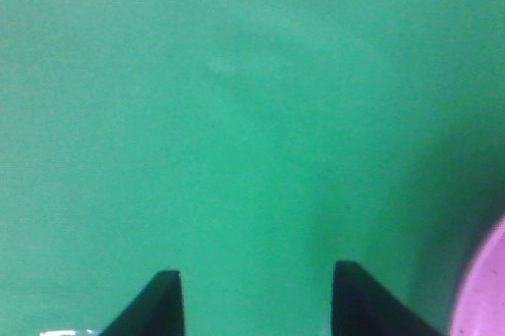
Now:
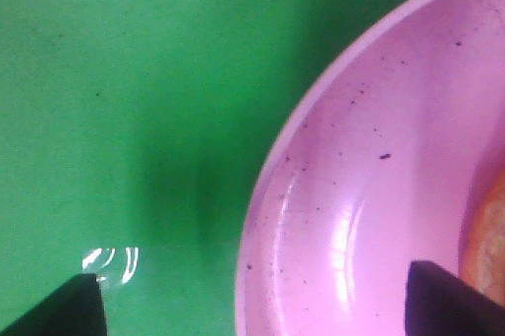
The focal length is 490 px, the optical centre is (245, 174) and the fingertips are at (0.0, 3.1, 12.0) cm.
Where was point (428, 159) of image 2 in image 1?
out of view
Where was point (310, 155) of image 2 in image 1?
[501, 263]
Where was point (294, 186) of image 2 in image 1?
[488, 283]
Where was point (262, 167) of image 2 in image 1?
[467, 266]
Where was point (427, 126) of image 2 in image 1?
out of view
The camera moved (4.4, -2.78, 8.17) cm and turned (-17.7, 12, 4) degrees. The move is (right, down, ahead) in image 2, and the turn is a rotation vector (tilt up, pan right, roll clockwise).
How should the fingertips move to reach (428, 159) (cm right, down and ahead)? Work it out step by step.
Same point in image 1: out of view, so can't triangulate
Depth ≈ 16.8 cm
Right of the camera = (x - centre x) · depth / focal length = (428 - 245) · 16.8 / 490 = 6.3 cm
Down from the camera = (y - centre y) · depth / focal length = (159 - 174) · 16.8 / 490 = -0.5 cm
From the fingertips = (right, down, depth) - fingertips = (6.3, -0.5, 16.8) - (0.0, 3.1, 12.0) = (6.3, -3.6, 4.8) cm
Between the fingers? no
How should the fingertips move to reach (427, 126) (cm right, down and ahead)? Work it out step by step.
Same point in image 1: out of view, so can't triangulate
Depth ≈ 16.5 cm
Right of the camera = (x - centre x) · depth / focal length = (427 - 245) · 16.5 / 490 = 6.1 cm
Down from the camera = (y - centre y) · depth / focal length = (126 - 174) · 16.5 / 490 = -1.6 cm
From the fingertips = (right, down, depth) - fingertips = (6.1, -1.6, 16.5) - (0.0, 3.1, 12.0) = (6.1, -4.7, 4.5) cm
Between the fingers? no
